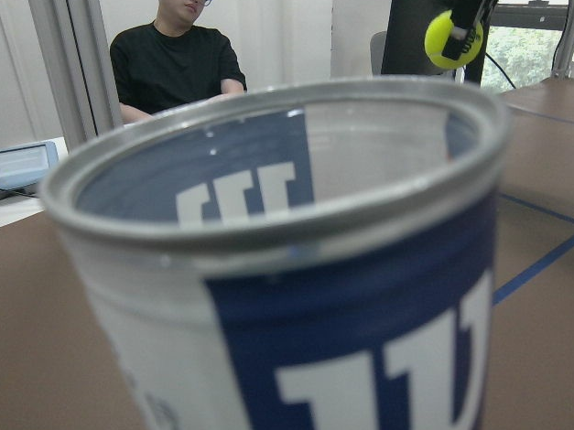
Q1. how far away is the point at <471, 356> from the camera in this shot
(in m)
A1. roughly 0.137 metres

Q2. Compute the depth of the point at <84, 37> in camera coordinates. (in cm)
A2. roughly 43.3 centimetres

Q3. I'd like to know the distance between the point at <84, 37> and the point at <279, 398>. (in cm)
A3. roughly 45.4 centimetres

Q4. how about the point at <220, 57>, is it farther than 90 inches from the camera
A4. nope

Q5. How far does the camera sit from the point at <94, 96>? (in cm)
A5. roughly 46.0 centimetres

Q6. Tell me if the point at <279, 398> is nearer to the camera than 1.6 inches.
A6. nope

